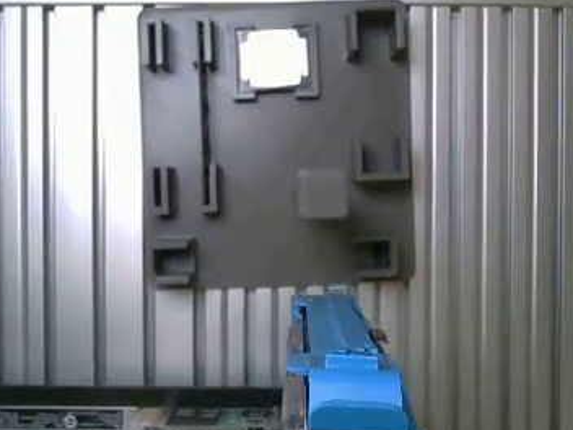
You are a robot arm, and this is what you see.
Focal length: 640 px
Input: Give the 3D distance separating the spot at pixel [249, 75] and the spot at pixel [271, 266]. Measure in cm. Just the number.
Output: 14.6
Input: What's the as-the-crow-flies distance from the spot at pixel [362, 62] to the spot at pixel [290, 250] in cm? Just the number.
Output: 15.4
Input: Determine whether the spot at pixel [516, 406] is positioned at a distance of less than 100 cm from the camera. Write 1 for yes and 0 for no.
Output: 1
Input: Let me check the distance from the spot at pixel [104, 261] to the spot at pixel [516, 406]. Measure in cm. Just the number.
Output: 34.4
